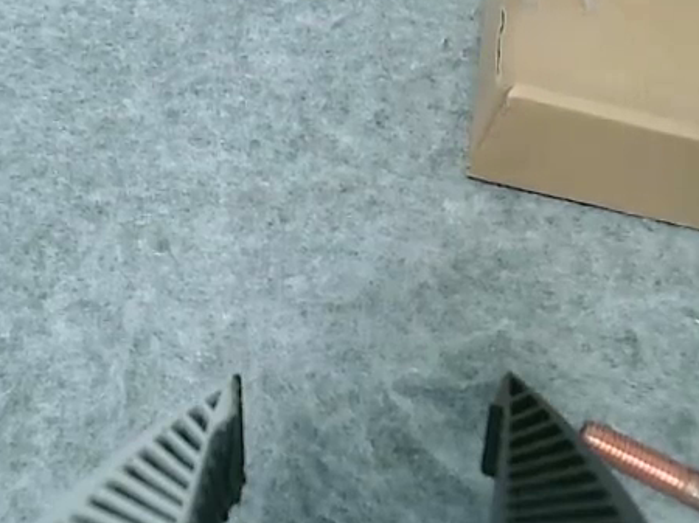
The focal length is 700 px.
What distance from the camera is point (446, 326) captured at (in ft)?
0.634

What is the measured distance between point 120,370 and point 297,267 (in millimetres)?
55

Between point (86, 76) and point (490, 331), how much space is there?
0.150m

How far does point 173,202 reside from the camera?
0.673ft

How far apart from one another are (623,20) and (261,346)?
200mm

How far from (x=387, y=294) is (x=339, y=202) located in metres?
0.033

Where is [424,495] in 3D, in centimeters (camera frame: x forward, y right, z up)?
(17.0, 1.9, -5.8)

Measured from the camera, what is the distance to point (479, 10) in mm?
254

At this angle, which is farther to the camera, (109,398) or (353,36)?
(353,36)

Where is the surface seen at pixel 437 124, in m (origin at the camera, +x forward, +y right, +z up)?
(0.226, 0.028, 0.043)

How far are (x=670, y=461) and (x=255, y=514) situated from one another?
104 millimetres

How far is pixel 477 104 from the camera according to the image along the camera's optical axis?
0.228 metres

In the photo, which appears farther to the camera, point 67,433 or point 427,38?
point 427,38

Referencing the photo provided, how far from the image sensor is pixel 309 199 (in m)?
0.209

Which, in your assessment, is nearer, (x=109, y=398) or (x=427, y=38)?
(x=109, y=398)

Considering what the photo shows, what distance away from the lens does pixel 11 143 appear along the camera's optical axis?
0.212 m

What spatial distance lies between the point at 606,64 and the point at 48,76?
0.648 feet

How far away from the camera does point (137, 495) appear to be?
0.304ft

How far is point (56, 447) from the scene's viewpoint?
0.168m

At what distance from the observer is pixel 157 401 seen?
0.177 metres

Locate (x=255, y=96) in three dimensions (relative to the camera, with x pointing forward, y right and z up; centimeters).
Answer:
(22.6, -3.0, 5.2)
